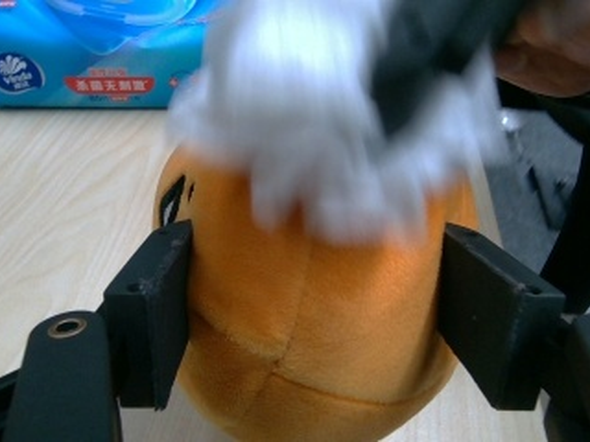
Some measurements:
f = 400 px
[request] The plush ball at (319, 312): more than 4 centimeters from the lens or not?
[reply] Yes.
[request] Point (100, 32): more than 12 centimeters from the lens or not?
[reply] Yes.
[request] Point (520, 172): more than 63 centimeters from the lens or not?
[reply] Yes.
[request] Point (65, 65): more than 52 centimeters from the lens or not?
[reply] No.
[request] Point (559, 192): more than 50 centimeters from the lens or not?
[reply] Yes.
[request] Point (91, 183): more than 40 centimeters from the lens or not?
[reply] No.
